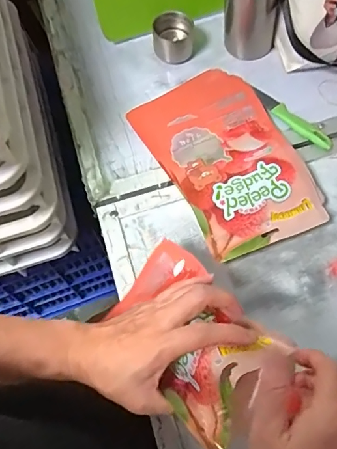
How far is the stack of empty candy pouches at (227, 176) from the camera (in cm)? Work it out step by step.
Endpoints: (180, 84), (279, 240)
Actual span ≈ 26.1 cm
Span in pixels = √((279 − 180)² + (240 − 84)²) = 185 px
Focal length ≈ 440 px
Depth = focal length × actual span / span in pixels = 440 × 26.1 / 185 = 62.1 cm
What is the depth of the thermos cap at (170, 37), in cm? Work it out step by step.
Endpoints: (173, 10), (173, 64)
Actual span ≈ 8.3 cm
Span in pixels = 64 − 10 = 54 px
Depth = focal length × actual span / span in pixels = 440 × 8.3 / 54 = 67.6 cm
